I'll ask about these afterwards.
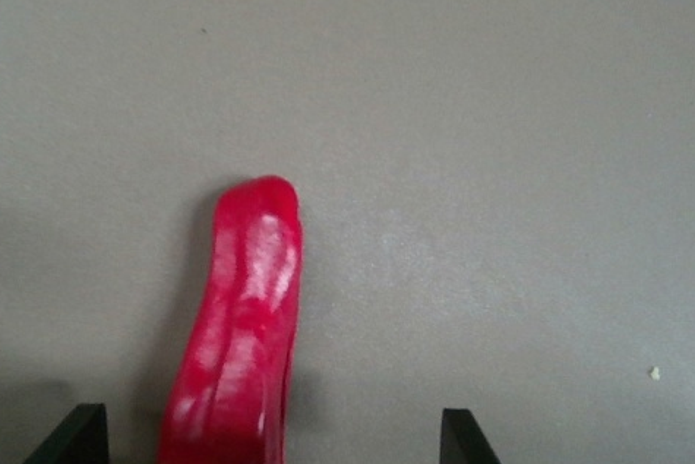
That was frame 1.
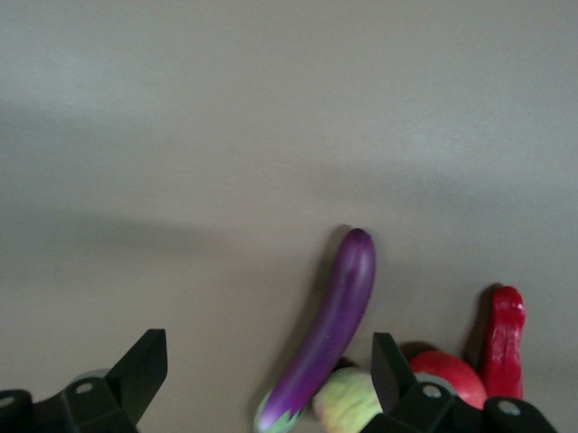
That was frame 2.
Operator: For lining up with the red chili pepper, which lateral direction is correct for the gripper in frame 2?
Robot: Right
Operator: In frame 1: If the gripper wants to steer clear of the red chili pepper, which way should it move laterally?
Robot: Right
